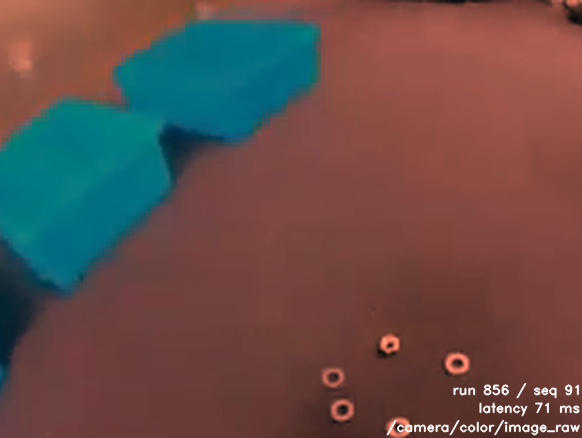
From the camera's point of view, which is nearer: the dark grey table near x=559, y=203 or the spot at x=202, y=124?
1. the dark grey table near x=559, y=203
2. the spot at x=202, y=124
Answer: 1
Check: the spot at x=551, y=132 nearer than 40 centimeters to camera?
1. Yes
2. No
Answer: 1
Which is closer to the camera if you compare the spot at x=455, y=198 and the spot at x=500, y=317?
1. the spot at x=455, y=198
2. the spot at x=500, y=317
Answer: 2
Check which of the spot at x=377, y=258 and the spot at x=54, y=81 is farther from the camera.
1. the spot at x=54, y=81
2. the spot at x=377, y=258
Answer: 1
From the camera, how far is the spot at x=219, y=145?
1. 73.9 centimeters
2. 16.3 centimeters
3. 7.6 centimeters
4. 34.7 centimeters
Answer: 4
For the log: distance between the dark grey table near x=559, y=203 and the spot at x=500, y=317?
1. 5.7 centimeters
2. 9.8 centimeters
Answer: 2
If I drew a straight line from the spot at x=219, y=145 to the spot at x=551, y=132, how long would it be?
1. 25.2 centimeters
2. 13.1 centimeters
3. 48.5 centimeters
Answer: 1
